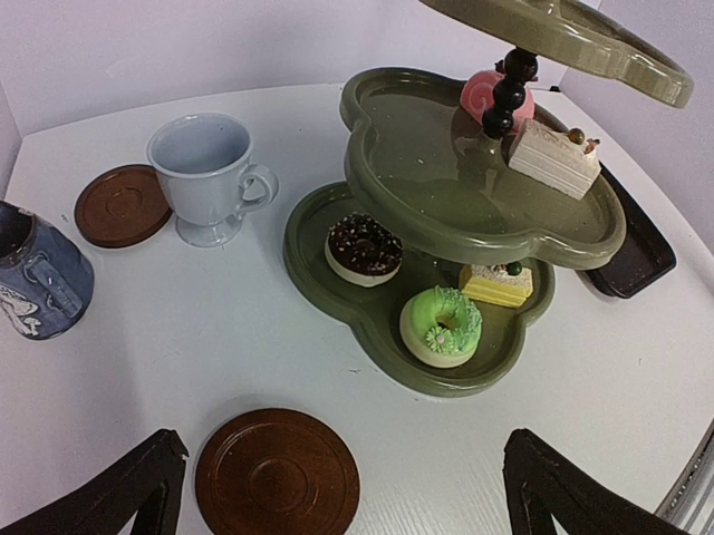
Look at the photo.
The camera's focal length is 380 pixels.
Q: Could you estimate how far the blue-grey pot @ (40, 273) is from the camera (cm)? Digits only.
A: 19.8
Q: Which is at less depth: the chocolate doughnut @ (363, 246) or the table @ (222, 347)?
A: table
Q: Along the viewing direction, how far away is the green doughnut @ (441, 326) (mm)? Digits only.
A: 303
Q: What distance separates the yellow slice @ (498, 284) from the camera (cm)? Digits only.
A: 32.3
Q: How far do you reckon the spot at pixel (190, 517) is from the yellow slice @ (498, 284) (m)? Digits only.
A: 0.309
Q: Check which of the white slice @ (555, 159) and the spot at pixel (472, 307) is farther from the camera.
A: spot at pixel (472, 307)
